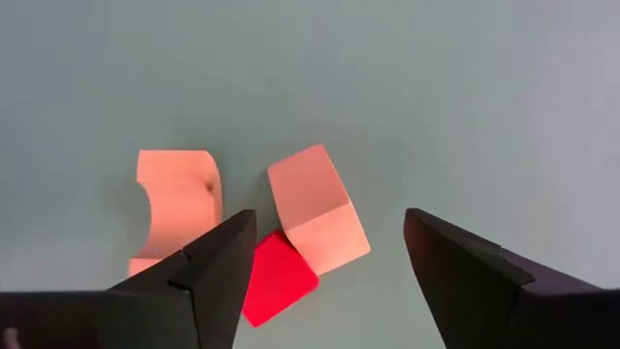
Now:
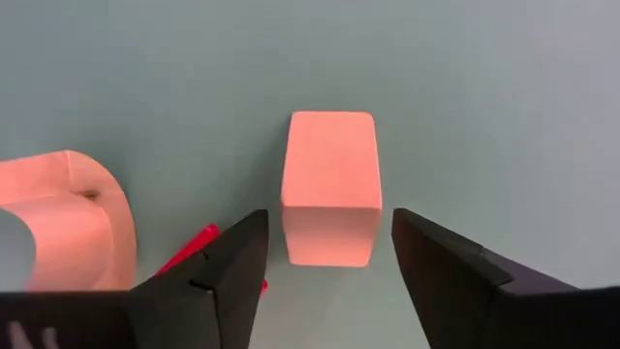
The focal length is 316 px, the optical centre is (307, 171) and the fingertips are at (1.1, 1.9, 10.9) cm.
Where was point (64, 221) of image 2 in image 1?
[183, 204]
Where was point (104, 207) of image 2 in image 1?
[213, 199]
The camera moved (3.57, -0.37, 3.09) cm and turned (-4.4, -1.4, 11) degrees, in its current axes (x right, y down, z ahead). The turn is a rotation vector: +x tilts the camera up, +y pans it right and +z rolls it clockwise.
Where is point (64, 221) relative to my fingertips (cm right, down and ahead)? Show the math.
In image 1: (183, 204)
Lens distortion: small
Corrected for the turn = (183, 204) rotated by (4.4, 1.4, -11) degrees = (199, 201)
Disparity in x = 199 - 64 = 135 px
Pixels from centre = 199 - 307 = -108 px
Depth = (focal length * move right - pixels from centre * move ahead) / disparity = (316 * 3.57 - (-108) * 3.09) / 135 = (1128.12 - (-333.72)) / 135 = 1461.84 / 135 = 10.8 cm
Right of the camera = (x - centre x) * depth / focal length = (64 - 307) * 10.8 / 316 = -8.3 cm
Down from the camera = (y - centre y) * depth / focal length = (221 - 171) * 10.8 / 316 = 1.7 cm
From the fingertips = (right, down, depth) - fingertips = (-8.3, 1.7, 10.8) - (1.1, 1.9, 10.9) = (-9.4, -0.2, -0.1) cm
Between the fingers? no
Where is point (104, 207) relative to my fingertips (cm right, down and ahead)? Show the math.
In image 1: (213, 199)
Lens distortion: small
Corrected for the turn = (213, 199) rotated by (4.4, 1.4, -11) degrees = (226, 191)
Disparity in x = 226 - 104 = 122 px
Pixels from centre = 226 - 307 = -81 px
Depth = (focal length * move right - pixels from centre * move ahead) / disparity = (316 * 3.57 - (-81) * 3.09) / 122 = (1128.12 - (-250.29)) / 122 = 1378.41 / 122 = 11.3 cm
Right of the camera = (x - centre x) * depth / focal length = (104 - 307) * 11.3 / 316 = -7.3 cm
Down from the camera = (y - centre y) * depth / focal length = (207 - 171) * 11.3 / 316 = 1.3 cm
From the fingertips = (right, down, depth) - fingertips = (-7.3, 1.3, 11.3) - (1.1, 1.9, 10.9) = (-8.4, -0.6, 0.4) cm
Between the fingers? no
